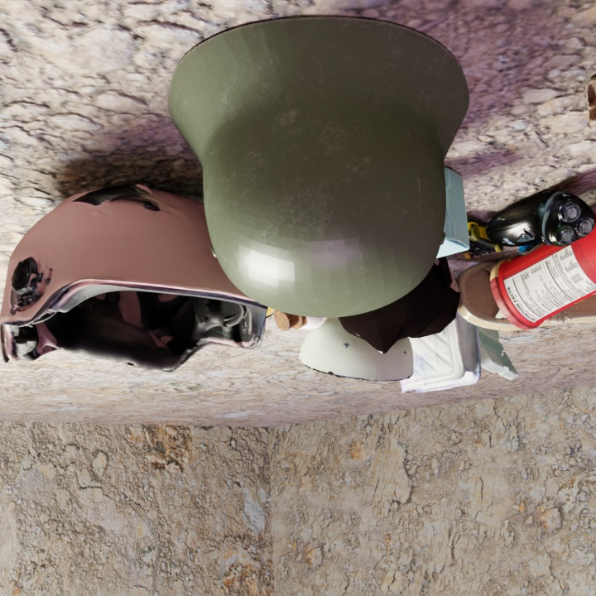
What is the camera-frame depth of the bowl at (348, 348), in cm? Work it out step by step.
Edges: (304, 338), (413, 367)
True span across the line of sight ≈ 15.0 cm
Span in pixels = √((413 − 304)² + (367 − 338)²) = 113 px
Focal length ≈ 760 px
Depth = focal length × true span / span in pixels = 760 × 15.0 / 113 = 100.9 cm
